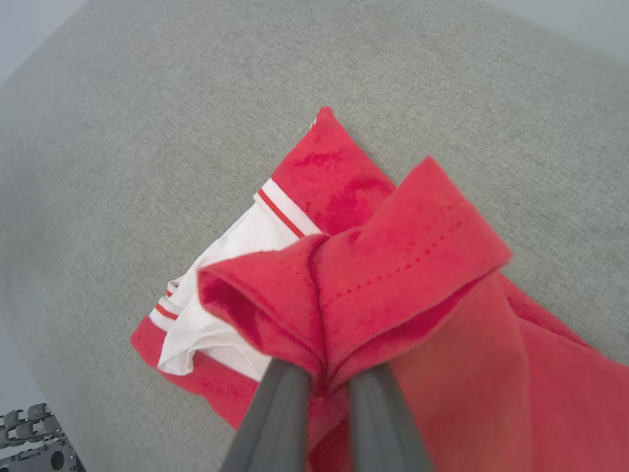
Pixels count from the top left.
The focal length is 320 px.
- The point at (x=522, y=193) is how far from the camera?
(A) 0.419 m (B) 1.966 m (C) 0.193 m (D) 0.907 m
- (C) 0.193 m
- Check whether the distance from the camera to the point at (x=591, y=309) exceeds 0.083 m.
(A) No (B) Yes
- (B) Yes
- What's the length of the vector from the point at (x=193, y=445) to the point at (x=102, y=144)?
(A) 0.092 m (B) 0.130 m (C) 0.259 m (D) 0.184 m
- (C) 0.259 m
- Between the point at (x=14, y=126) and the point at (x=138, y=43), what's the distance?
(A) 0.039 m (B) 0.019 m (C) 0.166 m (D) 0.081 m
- (C) 0.166 m
